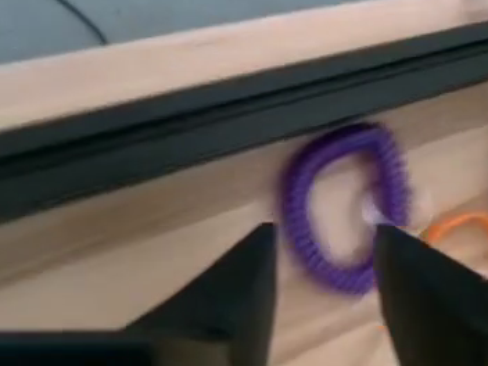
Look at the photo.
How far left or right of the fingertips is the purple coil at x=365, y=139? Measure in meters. It's 0.016m right.
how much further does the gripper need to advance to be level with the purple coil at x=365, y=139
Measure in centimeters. Looks like 4.9cm.
